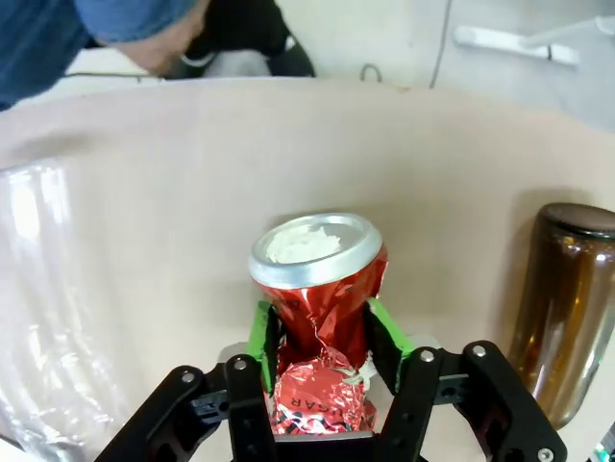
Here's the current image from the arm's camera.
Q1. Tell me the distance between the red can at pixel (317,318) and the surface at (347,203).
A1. 5.2 cm

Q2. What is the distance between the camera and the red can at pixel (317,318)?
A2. 12.6 cm

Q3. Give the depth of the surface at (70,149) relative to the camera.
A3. 16.6 cm

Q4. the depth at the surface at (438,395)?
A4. 10.0 cm

